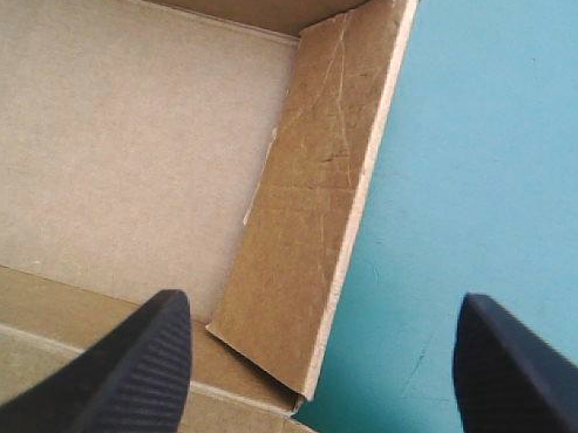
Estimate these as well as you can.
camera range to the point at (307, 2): 28.0 cm
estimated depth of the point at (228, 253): 32.4 cm
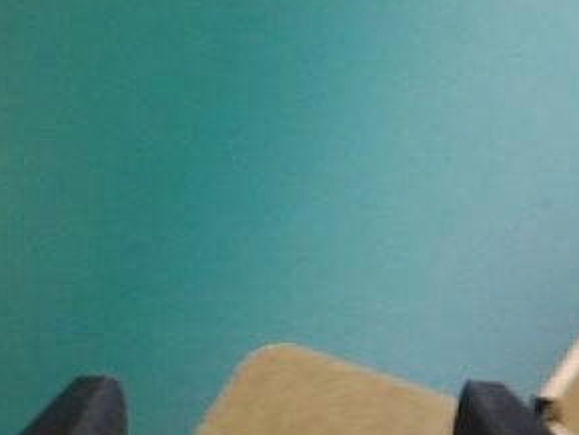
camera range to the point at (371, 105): 52.5 cm
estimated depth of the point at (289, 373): 43.3 cm
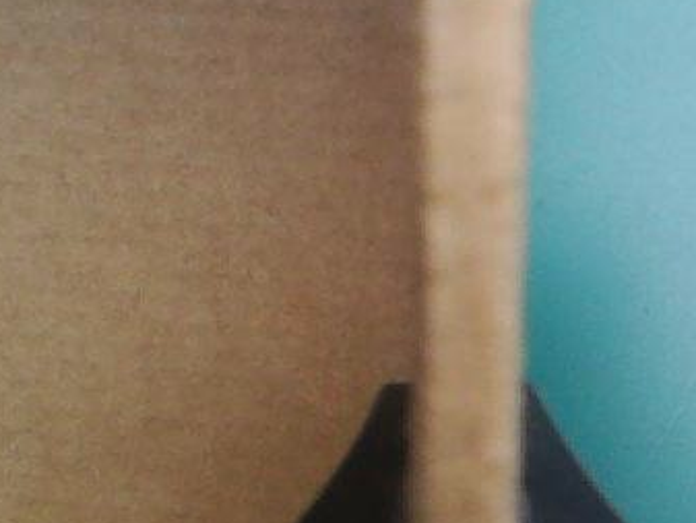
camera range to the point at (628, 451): 29.7 cm
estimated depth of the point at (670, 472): 29.3 cm
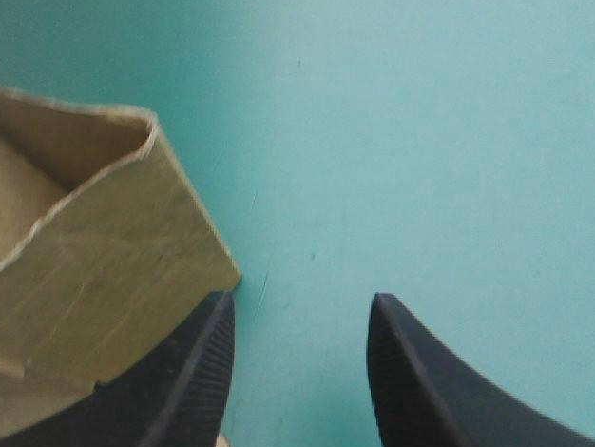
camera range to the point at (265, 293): 34.4 cm
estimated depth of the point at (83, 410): 7.1 cm
